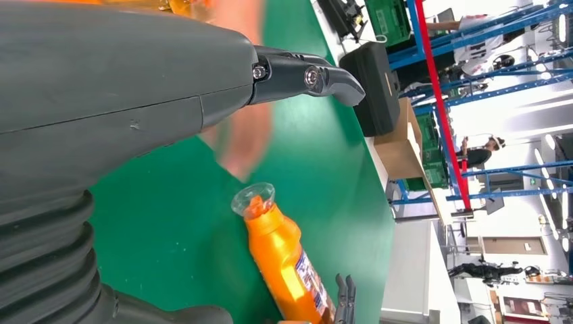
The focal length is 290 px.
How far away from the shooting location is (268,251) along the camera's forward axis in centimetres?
38.1
